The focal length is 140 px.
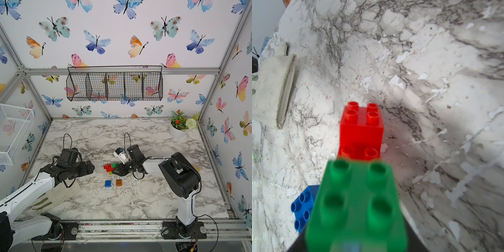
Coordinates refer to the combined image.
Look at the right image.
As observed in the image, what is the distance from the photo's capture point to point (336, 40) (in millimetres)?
204

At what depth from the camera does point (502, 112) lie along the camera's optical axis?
10.3cm

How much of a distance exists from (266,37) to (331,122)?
0.485 m

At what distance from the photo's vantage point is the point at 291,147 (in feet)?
0.637

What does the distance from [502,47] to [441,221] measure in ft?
0.381

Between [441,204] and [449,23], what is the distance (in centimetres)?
13.3

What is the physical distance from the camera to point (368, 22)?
0.589 feet

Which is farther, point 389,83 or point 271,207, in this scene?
point 271,207

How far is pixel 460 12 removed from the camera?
130mm

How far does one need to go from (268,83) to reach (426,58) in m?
0.320

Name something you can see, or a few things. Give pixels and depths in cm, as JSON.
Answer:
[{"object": "folded white cloth", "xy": [272, 91], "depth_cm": 26.0}]

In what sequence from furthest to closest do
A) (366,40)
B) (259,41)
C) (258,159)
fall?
1. (259,41)
2. (258,159)
3. (366,40)

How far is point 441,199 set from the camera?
104 millimetres

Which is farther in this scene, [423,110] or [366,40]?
[366,40]

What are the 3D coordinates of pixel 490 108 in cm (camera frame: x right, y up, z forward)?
(7.1, 1.1, 10.6)

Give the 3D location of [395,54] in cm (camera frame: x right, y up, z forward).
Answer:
(1.7, 6.8, 14.9)

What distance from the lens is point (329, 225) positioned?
0.049m

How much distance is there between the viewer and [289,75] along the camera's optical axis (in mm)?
224
